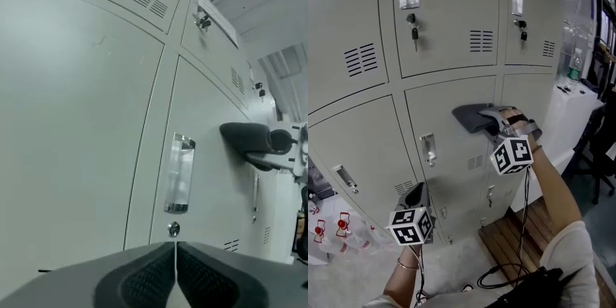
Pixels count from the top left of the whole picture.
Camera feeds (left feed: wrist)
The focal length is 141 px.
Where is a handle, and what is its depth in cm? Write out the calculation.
Location: (178, 173)
Endpoints: (175, 212), (184, 136)
Size in the image = sqrt((184 - 175)**2 + (212 - 136)**2) = 77 px
Real size ~ 10.8 cm
Depth = focal length * real size / size in the image = 141 * 10.8 / 77 = 19.8 cm
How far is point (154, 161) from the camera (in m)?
0.17
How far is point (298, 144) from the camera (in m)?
0.20
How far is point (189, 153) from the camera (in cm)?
20.5
